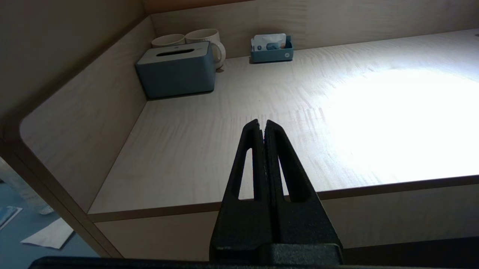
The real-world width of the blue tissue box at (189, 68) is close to 0.125 m.
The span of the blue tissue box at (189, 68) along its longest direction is 0.175 m.
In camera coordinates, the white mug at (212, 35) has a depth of 0.628 m.
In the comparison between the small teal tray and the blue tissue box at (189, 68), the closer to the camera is the blue tissue box.
